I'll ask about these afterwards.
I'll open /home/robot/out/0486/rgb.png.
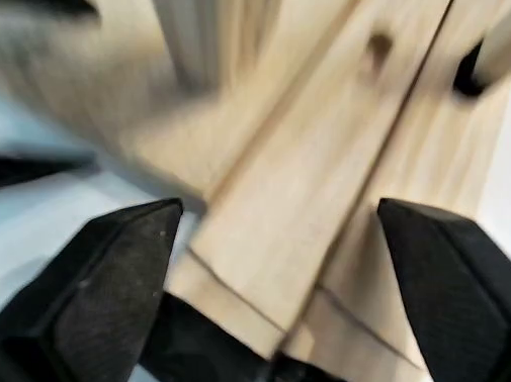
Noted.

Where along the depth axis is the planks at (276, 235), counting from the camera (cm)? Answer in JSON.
{"answer_cm": 9.4}
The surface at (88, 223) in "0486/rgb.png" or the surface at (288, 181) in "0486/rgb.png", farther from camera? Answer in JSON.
{"answer": "surface at (288, 181) in \"0486/rgb.png\""}
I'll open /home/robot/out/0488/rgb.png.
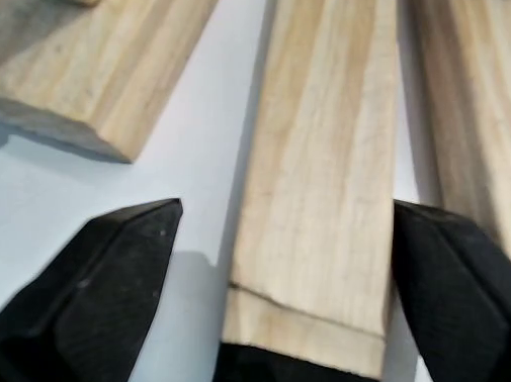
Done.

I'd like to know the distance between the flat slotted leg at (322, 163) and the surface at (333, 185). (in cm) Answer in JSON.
{"answer_cm": 0.8}
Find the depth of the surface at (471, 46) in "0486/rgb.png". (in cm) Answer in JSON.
{"answer_cm": 12.3}
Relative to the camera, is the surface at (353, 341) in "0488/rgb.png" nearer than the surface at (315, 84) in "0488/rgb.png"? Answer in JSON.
{"answer": true}
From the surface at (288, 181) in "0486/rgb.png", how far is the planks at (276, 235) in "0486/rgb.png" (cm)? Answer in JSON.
{"answer_cm": 1.9}
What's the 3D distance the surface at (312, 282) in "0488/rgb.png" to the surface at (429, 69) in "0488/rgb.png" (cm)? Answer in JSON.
{"answer_cm": 10.0}
